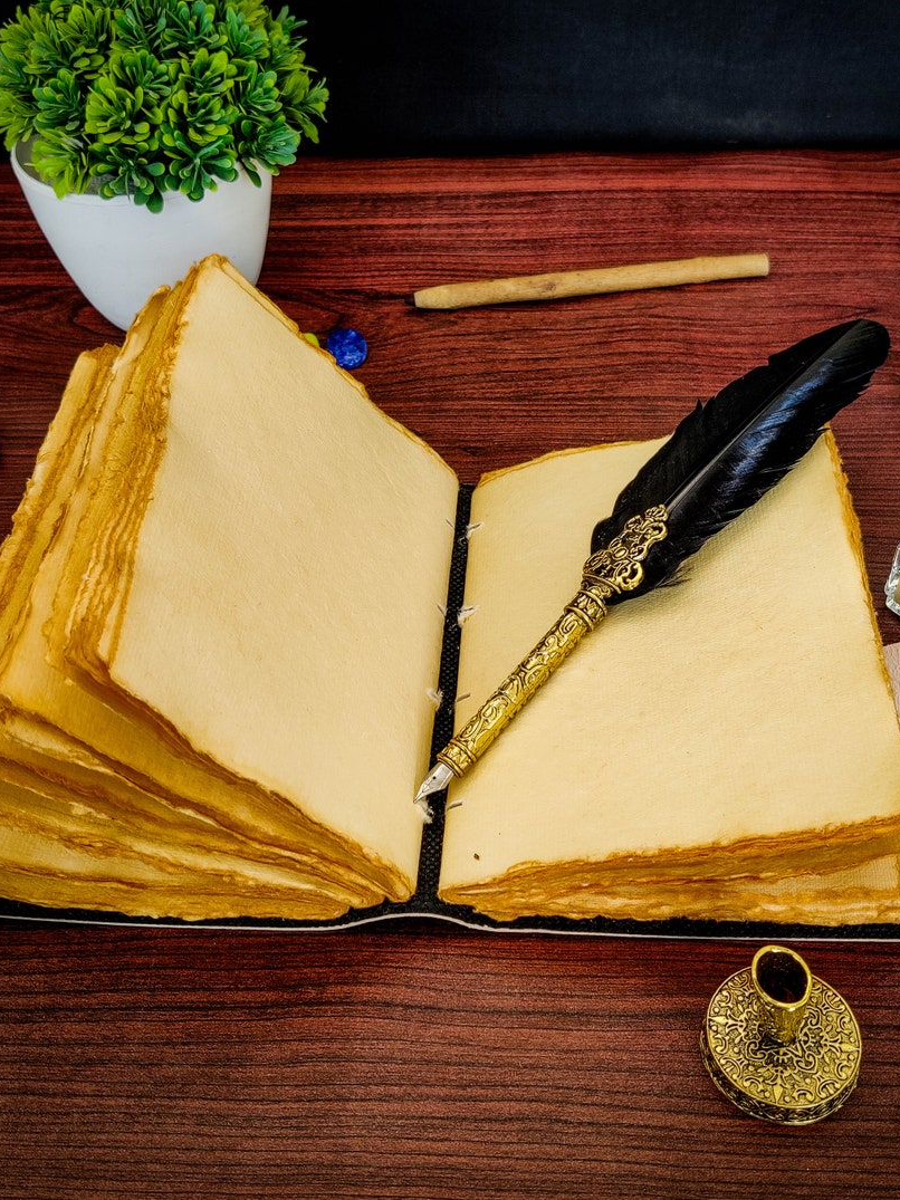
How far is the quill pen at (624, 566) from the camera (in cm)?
44.5
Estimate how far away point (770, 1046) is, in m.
0.373
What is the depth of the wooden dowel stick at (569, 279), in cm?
59.7
